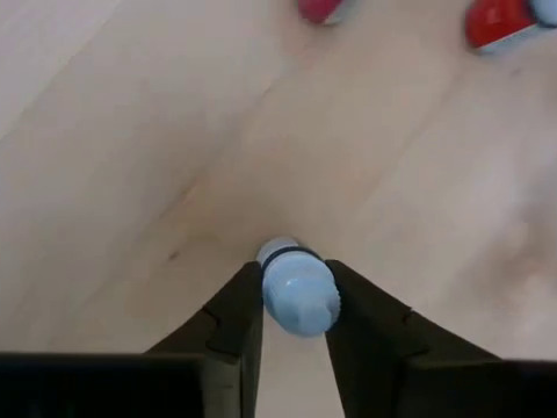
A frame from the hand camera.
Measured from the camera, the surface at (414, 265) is 13.6 centimeters away.
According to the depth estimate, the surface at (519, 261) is 14.8 centimeters from the camera.
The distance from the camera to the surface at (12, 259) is 9.9 centimeters.
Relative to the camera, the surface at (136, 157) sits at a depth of 10.5 centimeters.
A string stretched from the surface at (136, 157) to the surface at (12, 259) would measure 4.5 centimeters.
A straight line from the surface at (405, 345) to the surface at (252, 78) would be 8.4 centimeters long.
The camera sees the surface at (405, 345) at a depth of 6.1 centimeters.
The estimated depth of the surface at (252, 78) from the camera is 11.2 centimeters.
